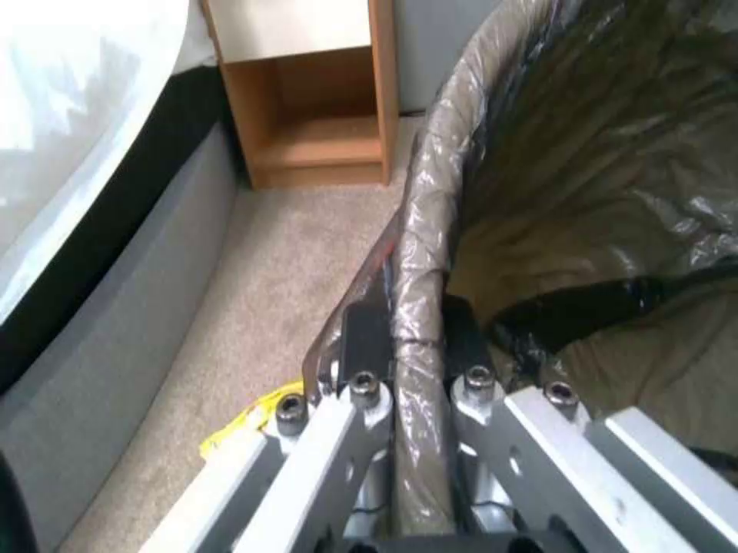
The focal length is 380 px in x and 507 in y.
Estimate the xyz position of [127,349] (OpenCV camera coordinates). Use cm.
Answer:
(-39.2, 8.3, 61.6)

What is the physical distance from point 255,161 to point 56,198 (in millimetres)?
580

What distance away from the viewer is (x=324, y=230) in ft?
3.00

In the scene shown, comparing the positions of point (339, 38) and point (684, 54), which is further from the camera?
point (339, 38)

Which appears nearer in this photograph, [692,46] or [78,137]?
[692,46]

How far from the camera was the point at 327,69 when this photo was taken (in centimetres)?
115.2

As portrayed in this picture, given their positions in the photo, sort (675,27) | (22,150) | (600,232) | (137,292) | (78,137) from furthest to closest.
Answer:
(137,292)
(78,137)
(22,150)
(600,232)
(675,27)

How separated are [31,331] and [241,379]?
0.990 ft

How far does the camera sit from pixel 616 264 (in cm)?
22.1

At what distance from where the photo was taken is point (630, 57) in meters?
0.17

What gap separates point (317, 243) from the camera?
0.89 m

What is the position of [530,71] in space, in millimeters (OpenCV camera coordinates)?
(63, -61, 146)

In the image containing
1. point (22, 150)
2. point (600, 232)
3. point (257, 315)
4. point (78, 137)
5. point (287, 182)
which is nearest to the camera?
point (600, 232)

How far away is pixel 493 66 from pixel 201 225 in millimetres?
801

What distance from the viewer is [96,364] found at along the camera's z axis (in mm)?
560

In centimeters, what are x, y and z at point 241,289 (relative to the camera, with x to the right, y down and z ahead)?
(-27.8, 1.3, 83.1)

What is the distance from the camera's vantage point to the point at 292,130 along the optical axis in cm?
111.9

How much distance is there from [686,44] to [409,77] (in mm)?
1056

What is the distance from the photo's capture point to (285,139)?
109.3 cm

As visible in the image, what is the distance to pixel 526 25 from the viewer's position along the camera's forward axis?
0.14m

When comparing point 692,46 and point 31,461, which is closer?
point 692,46

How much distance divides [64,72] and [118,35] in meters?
0.09

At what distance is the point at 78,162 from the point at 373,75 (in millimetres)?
829
